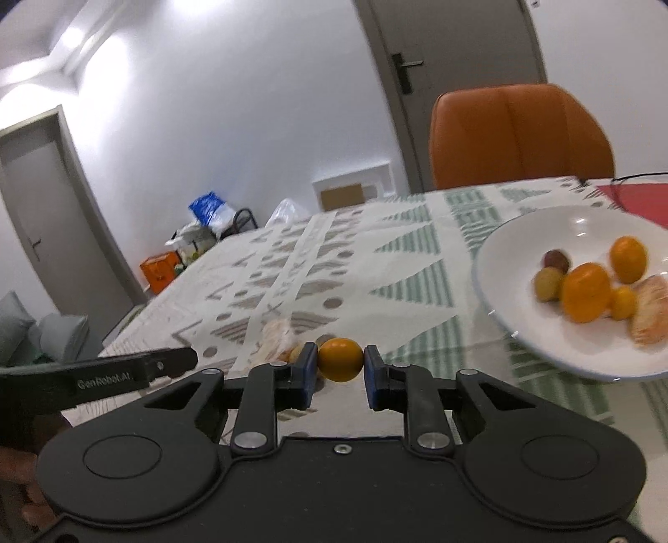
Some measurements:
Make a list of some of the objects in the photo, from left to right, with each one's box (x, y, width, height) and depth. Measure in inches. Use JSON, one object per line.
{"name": "orange box", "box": [140, 251, 41, 44], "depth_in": 86.6}
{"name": "blue plastic bag", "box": [189, 191, 46, 45], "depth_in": 71.2}
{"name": "clear plastic bag", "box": [250, 319, 48, 49], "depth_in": 9.6}
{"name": "clear plastic bag", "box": [266, 198, 45, 29], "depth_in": 65.1}
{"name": "gray door", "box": [369, 0, 176, 190], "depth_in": 46.8}
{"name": "brown leather chair", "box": [430, 84, 185, 105], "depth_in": 23.6}
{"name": "white plate", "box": [473, 206, 195, 175], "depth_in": 8.8}
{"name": "green round fruit", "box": [534, 267, 31, 35], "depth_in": 7.5}
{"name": "dark red round fruit", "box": [543, 249, 28, 25], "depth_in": 8.1}

